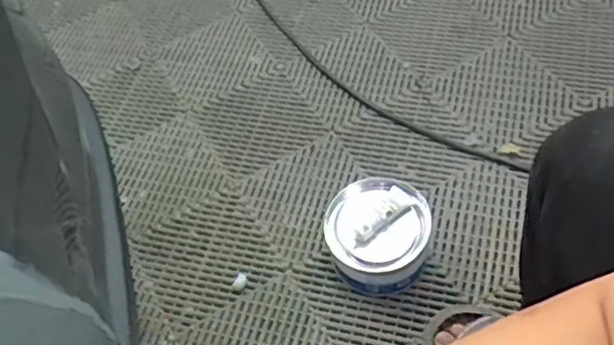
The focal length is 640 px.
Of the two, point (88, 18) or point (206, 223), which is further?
point (88, 18)

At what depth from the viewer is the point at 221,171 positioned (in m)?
1.123

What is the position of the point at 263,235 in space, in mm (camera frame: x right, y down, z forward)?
(-71, 103, 1051)

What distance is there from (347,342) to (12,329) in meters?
0.618

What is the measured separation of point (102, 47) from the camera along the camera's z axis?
1.293 metres

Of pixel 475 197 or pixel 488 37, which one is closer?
pixel 475 197

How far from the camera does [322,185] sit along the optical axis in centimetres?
109.2

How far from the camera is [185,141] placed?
3.838 feet

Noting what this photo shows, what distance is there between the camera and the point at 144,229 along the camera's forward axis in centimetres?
108.3

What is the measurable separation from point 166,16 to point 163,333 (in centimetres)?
66.3

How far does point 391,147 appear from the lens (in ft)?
3.634

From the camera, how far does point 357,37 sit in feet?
4.069

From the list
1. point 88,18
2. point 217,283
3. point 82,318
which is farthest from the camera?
point 88,18

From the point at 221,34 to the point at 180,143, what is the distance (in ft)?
0.852

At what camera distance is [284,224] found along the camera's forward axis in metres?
1.056

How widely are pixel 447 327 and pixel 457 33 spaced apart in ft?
1.905

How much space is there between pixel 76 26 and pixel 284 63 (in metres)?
0.450

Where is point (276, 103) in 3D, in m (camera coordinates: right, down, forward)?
(-0.056, -0.127, 1.185)

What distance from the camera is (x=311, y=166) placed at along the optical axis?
1.113m

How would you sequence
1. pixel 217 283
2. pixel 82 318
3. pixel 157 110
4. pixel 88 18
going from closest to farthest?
pixel 82 318, pixel 217 283, pixel 157 110, pixel 88 18

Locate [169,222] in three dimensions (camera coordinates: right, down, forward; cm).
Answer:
(-23.3, 8.4, 108.3)

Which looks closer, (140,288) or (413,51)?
(140,288)

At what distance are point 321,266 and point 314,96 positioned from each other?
12.98 inches
